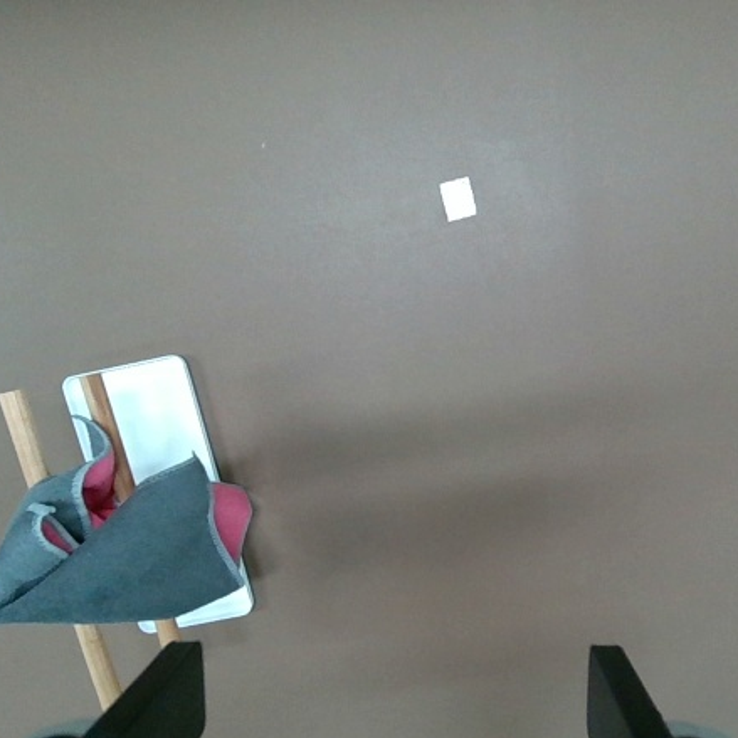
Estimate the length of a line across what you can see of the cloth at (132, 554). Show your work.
Real size ≈ 14.7 cm
Edges: (14, 514), (235, 589)
Size in the image = √((235 − 14)² + (589 − 514)²) = 233 px
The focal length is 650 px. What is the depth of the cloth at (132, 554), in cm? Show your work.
Distance = focal length × real size ÷ size in the image = 650 × 14.7 ÷ 233 = 41.0 cm
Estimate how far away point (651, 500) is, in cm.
58.1
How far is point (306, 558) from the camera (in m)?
0.589
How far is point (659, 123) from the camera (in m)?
0.523
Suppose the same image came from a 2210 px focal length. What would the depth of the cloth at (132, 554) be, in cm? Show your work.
Distance = focal length × real size ÷ size in the image = 2210 × 14.7 ÷ 233 = 139.4 cm
